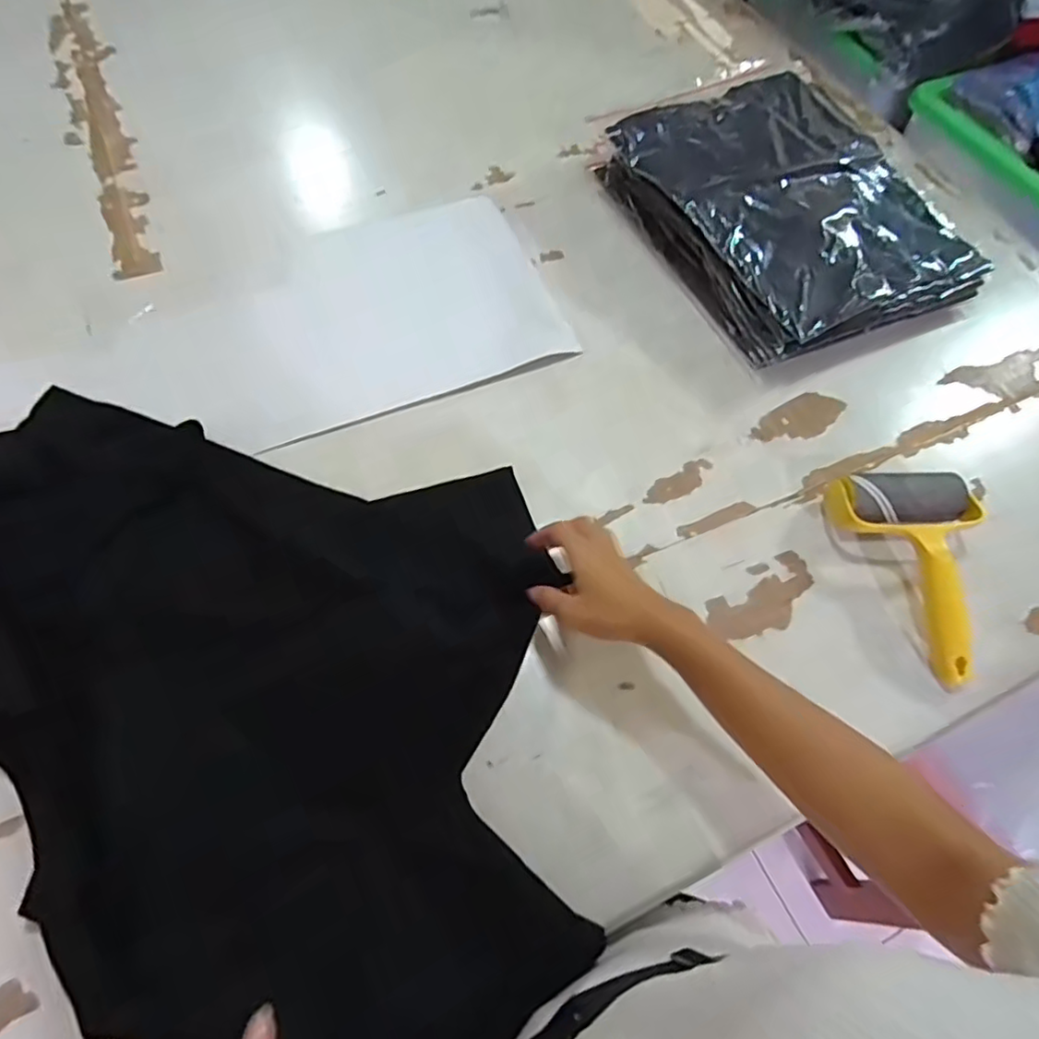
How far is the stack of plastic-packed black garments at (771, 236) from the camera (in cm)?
70.3
